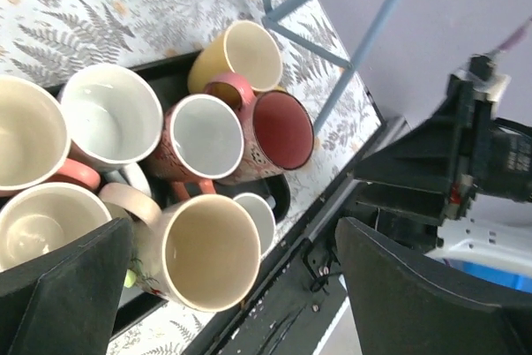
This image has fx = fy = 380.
Should the TCP slide left or right to align with the beige mug at (197,244)?
1) right
2) left
Answer: 2
Determine if the end effector, advanced 11 cm along its pointing direction, would still be short of the white mug at (111,106).
1) No
2) Yes
Answer: 2
Which way, and how far, should the hand shift sideways to be centered on the tray at (166,71)?
1) right: 9 cm
2) left: 9 cm
Answer: 2
In the direction the gripper is pointing, how far off is the tray at (166,71)?
1) 74 cm
2) 47 cm
3) 30 cm
Answer: 3
What forward advance puts the fingertips level with the beige mug at (197,244)?
1) 6 cm
2) 10 cm
3) 16 cm
Answer: 2
does the tool need to go right to center on the white mug at (111,106)
1) Yes
2) No
Answer: 2
